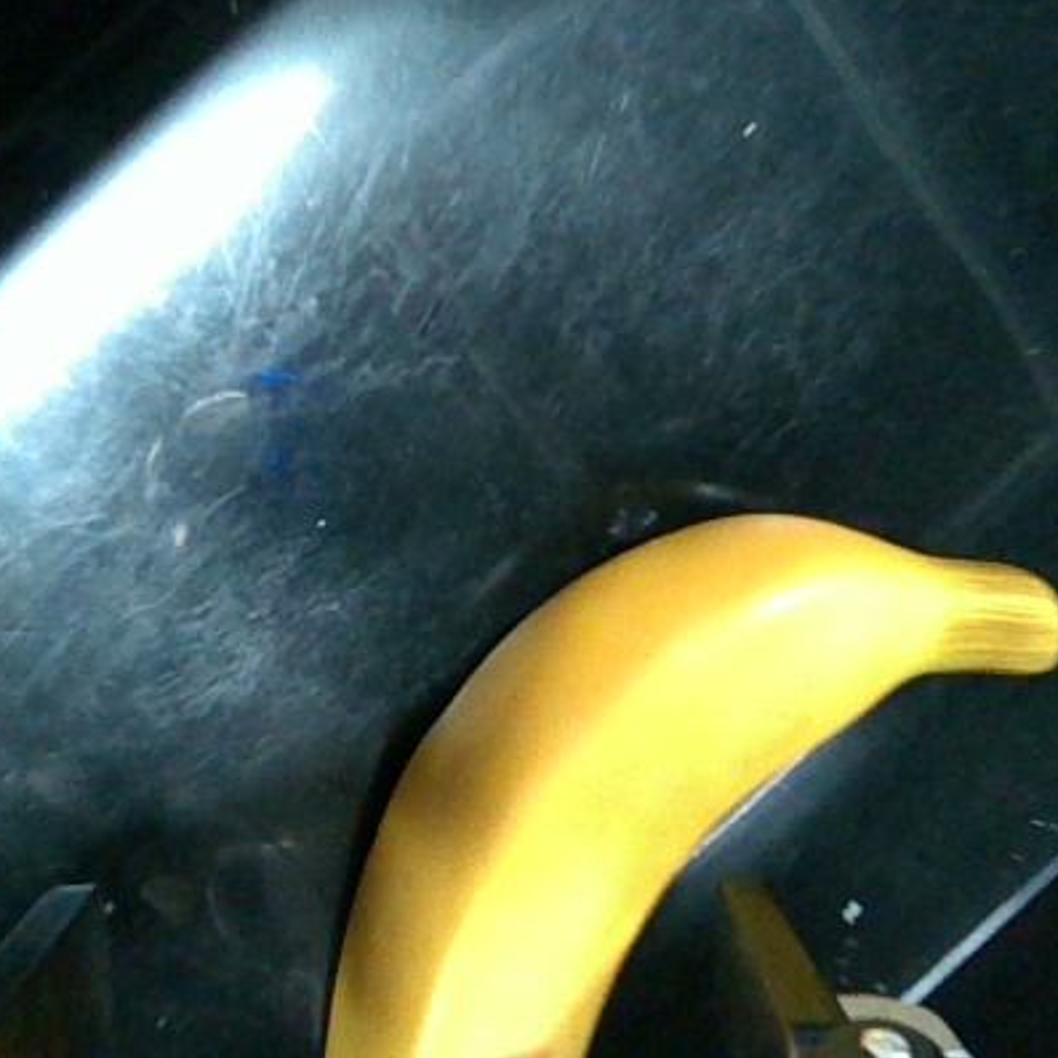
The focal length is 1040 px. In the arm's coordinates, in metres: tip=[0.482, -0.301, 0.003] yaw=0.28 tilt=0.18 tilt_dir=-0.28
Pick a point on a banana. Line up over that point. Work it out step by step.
Banana: at (648, 758)
Where the gripper would land: (417, 905)
Error right in the picture ≈ 0.029 m
Error up in the picture ≈ 0.033 m
Picture right, in the arm's axes = (cos(yaw), sin(yaw)) = (cos(0.28), sin(0.28)) = (0.961, 0.276)
Picture up, in the arm's axes = (-sin(yaw), cos(yaw)) = (-0.276, 0.961)
Move = error right × picture right + error up × picture up = 0.029 × (0.961, 0.276) + 0.033 × (-0.276, 0.961) = (0.019, 0.040) m
New position = tip + move = (0.482, -0.301) + (0.019, 0.040) = (0.501, -0.261) m
Distance to move = √(0.019² + 0.040²) = 0.044 m
Lined up to begin with (within 0.02 m)? 0.044 ≥ 0.02, so no
